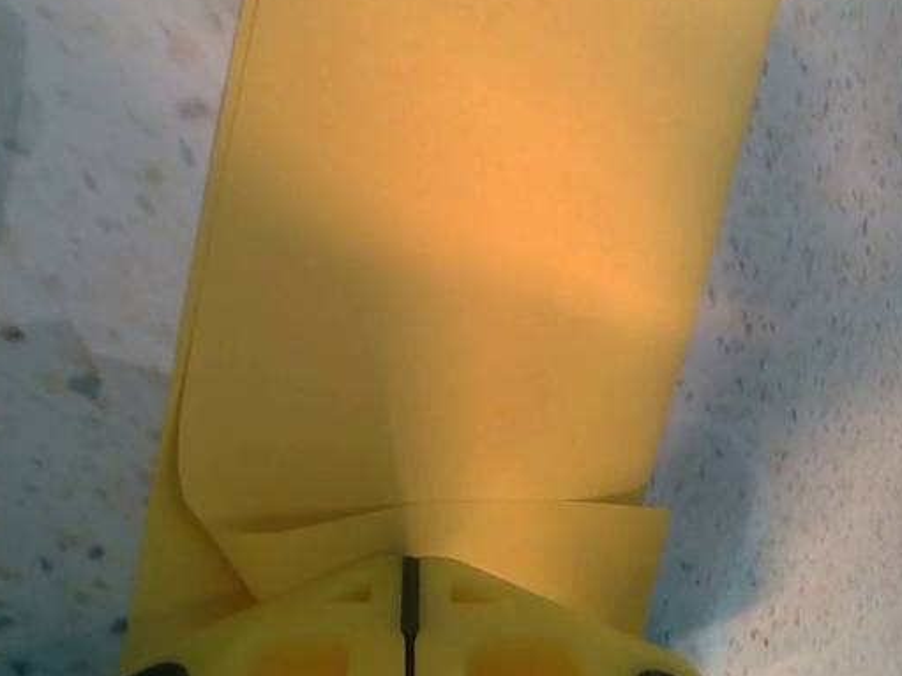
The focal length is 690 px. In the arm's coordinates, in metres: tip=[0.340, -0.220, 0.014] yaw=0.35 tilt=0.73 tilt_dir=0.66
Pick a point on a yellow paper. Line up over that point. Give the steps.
Yellow paper: pixel (482, 124)
Where the gripper would land: (395, 580)
Error right in the image ~ 0.014 m
Error up in the image ~ 0.061 m
Image right, in the arm's axes = (cos(yaw), sin(yaw)) = (cos(0.35), sin(0.35)) = (0.939, 0.343)
Image up, in the arm's axes = (-sin(yaw), cos(yaw)) = (-0.343, 0.939)
Move = error right * image right + error up * image up = 0.014 * (0.939, 0.343) + 0.061 * (-0.343, 0.939) = (-0.008, 0.062) m
Goal = tip + move = (0.340, -0.220) + (-0.008, 0.062) = (0.332, -0.158) m
Length of the move = sqrt((-0.008)**2 + 0.062**2) = 0.063 m
Already lined up (within 0.02 m)? 0.063 >= 0.02, so no
